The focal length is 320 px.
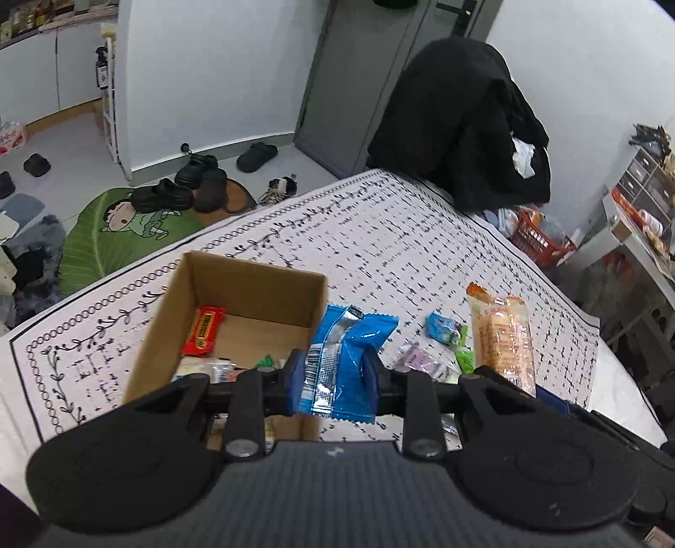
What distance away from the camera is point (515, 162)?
634 mm

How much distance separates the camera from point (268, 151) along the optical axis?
56.57 inches

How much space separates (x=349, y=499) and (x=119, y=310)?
0.381m

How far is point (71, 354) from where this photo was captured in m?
0.262

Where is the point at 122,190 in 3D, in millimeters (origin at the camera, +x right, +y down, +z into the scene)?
(-891, -382, 1060)

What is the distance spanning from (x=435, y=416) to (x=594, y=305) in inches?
39.82

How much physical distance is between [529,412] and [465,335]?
365 mm

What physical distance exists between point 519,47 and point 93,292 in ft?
4.170

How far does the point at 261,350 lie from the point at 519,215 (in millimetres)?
641

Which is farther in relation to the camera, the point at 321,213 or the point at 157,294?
the point at 321,213

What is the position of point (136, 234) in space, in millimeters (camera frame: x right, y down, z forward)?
(-699, -165, 944)

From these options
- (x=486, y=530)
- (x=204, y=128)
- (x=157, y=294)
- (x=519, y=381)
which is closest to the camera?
(x=486, y=530)

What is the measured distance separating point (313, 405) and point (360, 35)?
1.476 m

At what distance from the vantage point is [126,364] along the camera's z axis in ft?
0.943

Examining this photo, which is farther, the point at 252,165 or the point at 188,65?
the point at 252,165

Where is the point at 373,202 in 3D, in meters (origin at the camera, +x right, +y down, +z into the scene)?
(0.073, -0.147, 0.576)

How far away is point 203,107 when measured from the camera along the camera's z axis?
1103 millimetres

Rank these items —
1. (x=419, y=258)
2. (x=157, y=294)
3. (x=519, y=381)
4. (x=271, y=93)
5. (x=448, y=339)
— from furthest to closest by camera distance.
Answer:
1. (x=271, y=93)
2. (x=419, y=258)
3. (x=448, y=339)
4. (x=157, y=294)
5. (x=519, y=381)

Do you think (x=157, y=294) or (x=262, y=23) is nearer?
(x=157, y=294)

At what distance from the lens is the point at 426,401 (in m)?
0.081

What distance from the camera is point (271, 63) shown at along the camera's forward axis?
115.7 centimetres

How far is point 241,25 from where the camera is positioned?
910mm

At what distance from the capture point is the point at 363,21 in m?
1.016
